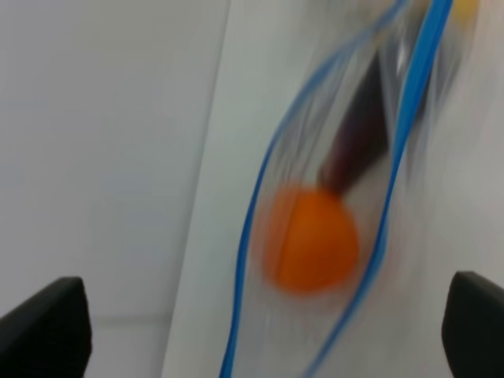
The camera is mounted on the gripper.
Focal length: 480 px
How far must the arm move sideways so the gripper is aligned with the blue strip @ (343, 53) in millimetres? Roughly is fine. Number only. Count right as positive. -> 67
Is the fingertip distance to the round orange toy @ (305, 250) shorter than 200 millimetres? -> No
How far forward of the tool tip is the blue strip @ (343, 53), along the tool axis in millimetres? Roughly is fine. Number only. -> 289
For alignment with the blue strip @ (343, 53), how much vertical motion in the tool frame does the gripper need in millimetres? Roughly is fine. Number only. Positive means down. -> -28
